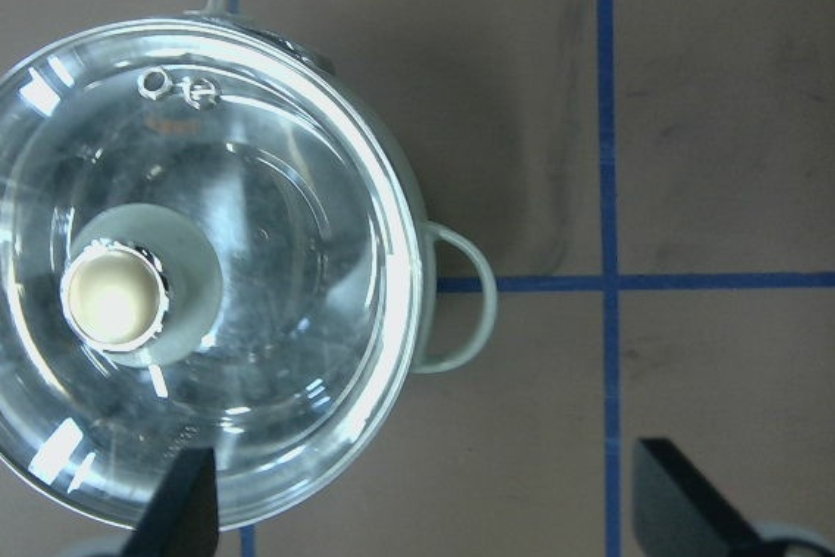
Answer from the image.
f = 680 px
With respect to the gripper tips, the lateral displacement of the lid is 9.2 cm to the left.
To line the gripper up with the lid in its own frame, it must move 2.9 cm up.
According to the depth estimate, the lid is 27.9 cm from the camera.
